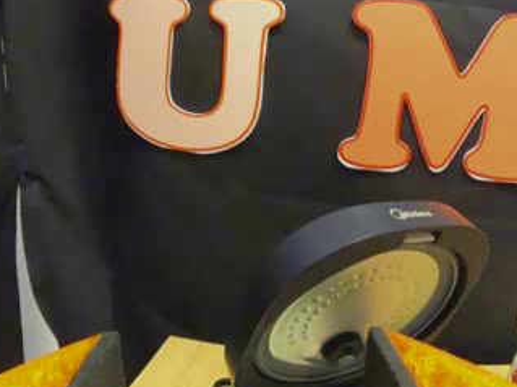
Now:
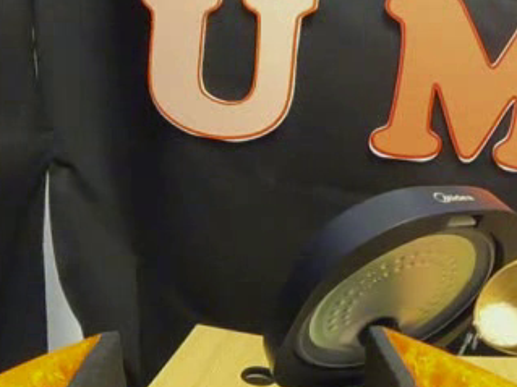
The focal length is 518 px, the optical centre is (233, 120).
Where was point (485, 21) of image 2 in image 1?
[454, 30]
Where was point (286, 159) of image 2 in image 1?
[253, 171]
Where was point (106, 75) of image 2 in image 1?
[74, 87]
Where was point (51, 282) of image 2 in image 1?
[24, 294]
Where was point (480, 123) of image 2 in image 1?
[450, 133]
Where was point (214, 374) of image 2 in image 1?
[187, 385]
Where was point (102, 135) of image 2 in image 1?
[72, 147]
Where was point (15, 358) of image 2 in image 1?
out of view
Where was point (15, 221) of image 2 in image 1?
out of view
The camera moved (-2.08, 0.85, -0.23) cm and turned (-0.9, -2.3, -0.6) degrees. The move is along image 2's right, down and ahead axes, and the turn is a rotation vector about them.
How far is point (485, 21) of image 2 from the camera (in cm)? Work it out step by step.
Match in image 1: (454, 30)
Lens distortion: too large to triangulate
Depth by eye ≈ 76.3 cm
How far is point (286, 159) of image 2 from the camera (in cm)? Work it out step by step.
Match in image 1: (253, 171)
Lens distortion: too large to triangulate
Depth by eye ≈ 87.4 cm
